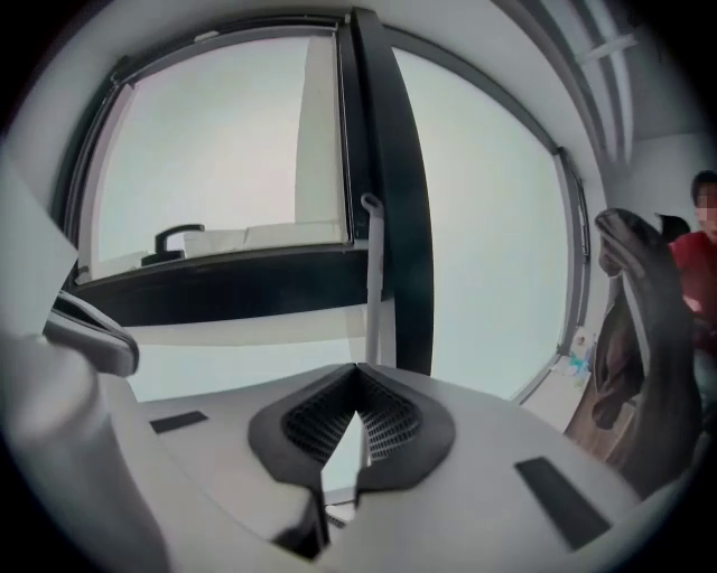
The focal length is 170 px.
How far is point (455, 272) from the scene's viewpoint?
1.255ft

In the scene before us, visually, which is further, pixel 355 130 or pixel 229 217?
pixel 229 217

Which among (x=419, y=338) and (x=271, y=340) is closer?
(x=419, y=338)

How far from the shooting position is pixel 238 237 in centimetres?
28.2

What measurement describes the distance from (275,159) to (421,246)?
13.26 inches

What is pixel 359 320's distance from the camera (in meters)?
0.345

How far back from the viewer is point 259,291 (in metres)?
0.235

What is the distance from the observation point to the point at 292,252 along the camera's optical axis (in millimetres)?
244

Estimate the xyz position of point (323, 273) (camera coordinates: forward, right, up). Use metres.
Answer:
(0.258, -0.057, 0.017)

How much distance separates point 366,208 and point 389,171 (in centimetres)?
6.6

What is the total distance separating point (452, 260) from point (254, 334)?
1.522 ft

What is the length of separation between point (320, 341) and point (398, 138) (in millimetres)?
397

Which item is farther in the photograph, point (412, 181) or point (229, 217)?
point (229, 217)

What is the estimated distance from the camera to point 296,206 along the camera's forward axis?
306 mm

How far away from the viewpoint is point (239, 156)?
25.6 cm

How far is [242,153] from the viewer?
10.14 inches

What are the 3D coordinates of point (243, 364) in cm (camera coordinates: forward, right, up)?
(29.2, -24.2, -16.6)
